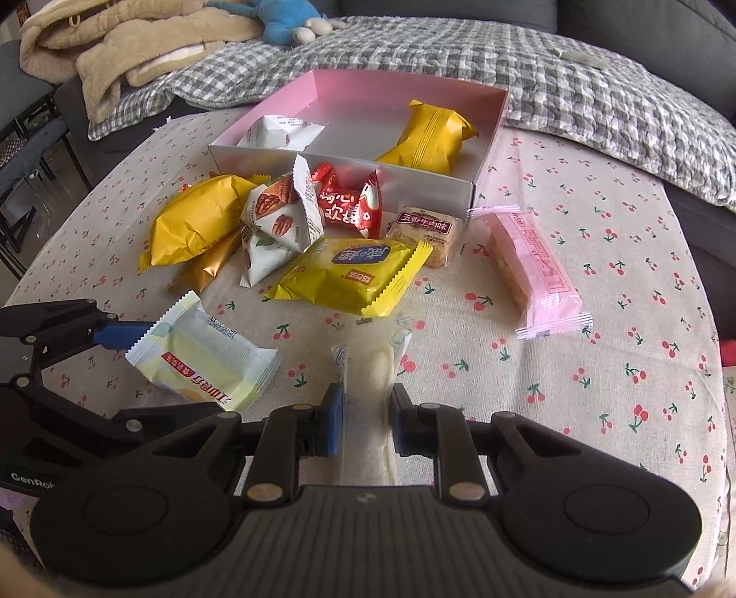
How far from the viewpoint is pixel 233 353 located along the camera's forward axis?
0.589 ft

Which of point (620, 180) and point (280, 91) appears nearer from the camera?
point (620, 180)

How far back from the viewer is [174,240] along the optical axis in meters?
0.215

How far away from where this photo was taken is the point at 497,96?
0.293m

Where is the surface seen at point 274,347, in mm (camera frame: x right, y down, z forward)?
(-53, 21, 198)

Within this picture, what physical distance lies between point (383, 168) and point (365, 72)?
0.720ft

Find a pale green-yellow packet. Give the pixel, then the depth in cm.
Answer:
[207, 359], 17.7 cm

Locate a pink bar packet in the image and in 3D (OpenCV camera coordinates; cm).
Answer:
(533,272), at (9.7, -2.3, 17.9)

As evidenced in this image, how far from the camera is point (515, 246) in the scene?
18.8 cm

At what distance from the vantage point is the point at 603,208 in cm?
24.5

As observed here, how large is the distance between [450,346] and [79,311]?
22.8 cm

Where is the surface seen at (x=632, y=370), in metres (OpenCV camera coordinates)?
(0.167, 0.036, 0.163)

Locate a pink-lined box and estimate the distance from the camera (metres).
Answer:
[349,172], 0.235 metres

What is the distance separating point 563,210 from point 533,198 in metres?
0.028

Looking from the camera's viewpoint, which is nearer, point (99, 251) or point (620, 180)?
point (620, 180)

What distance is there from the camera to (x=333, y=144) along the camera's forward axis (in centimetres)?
31.7

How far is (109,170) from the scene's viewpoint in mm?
731

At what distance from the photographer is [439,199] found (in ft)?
0.733

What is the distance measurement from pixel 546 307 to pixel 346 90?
0.359 metres

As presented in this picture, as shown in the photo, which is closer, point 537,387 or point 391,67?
point 537,387

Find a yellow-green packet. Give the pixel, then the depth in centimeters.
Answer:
(354, 275), 17.5 centimeters

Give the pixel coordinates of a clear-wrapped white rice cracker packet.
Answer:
(370,395)
